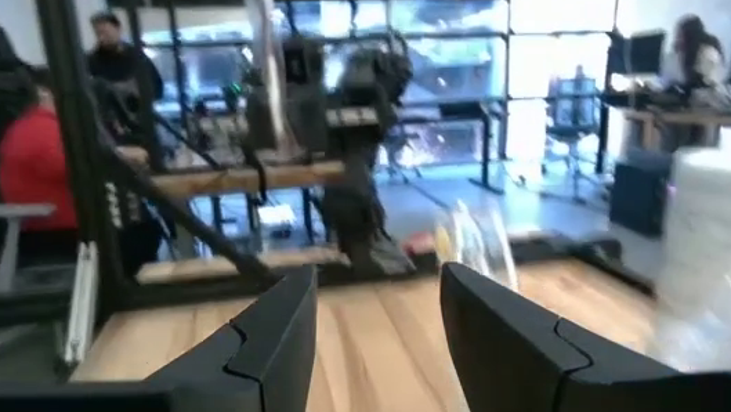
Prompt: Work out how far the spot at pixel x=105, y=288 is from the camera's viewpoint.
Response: Roughly 0.594 m.

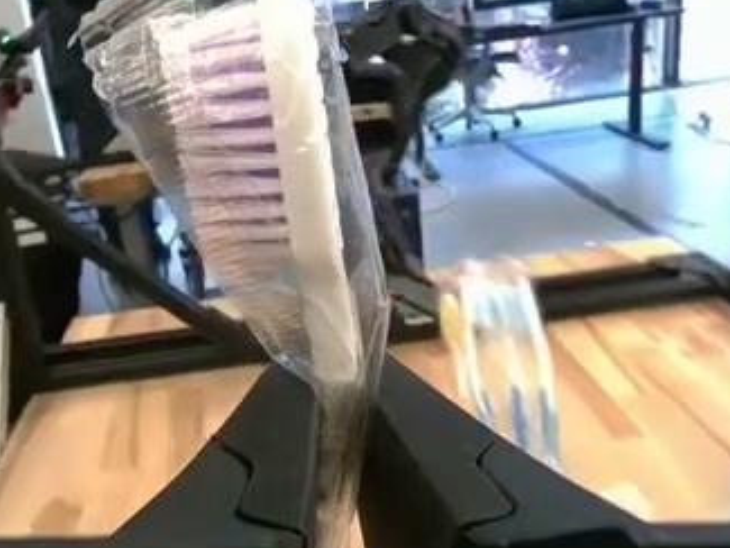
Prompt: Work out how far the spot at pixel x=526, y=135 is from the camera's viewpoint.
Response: Roughly 4.732 m.

